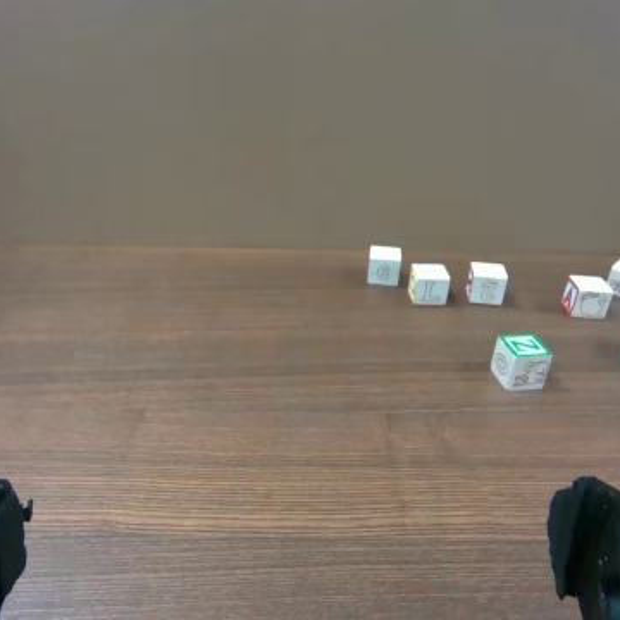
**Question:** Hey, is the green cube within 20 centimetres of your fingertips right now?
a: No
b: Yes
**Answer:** a

